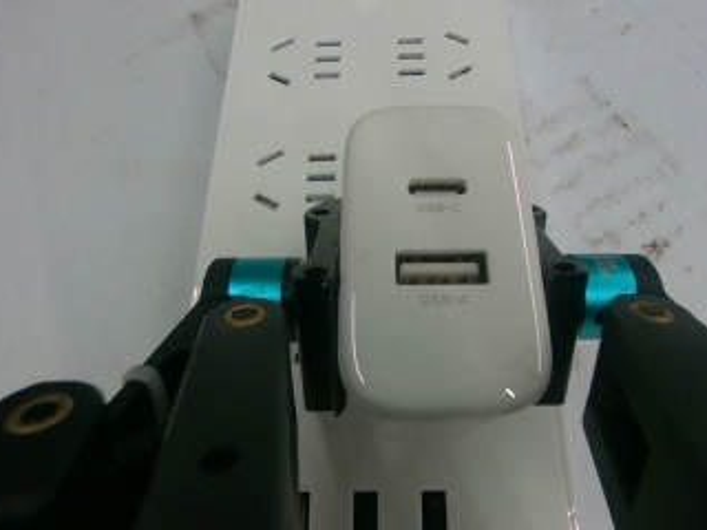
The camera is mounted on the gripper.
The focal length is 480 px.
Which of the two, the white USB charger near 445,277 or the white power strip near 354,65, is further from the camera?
The white power strip
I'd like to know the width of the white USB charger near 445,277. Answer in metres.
Around 0.036m
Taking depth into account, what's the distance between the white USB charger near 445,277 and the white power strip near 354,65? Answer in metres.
Around 0.087m
